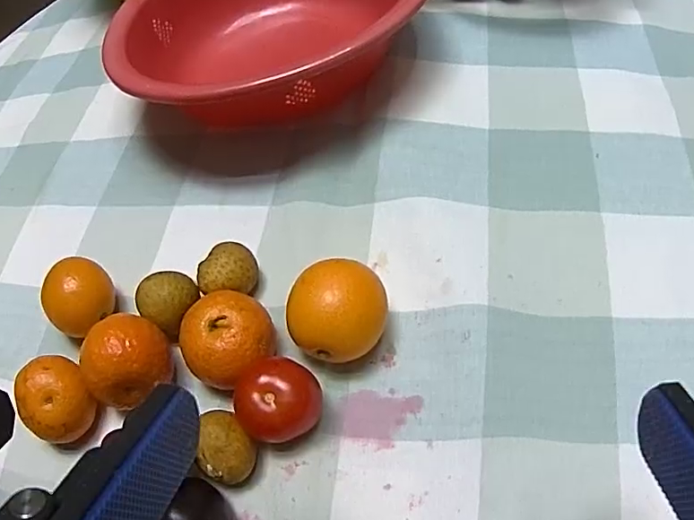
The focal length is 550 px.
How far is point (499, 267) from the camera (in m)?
0.229
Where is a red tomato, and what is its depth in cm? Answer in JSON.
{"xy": [278, 397], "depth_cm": 17.4}
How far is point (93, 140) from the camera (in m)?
0.299
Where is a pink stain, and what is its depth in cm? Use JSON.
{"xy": [372, 418], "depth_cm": 19.6}
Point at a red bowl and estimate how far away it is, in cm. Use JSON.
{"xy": [278, 17], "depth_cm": 35.0}
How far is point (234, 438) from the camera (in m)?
0.174
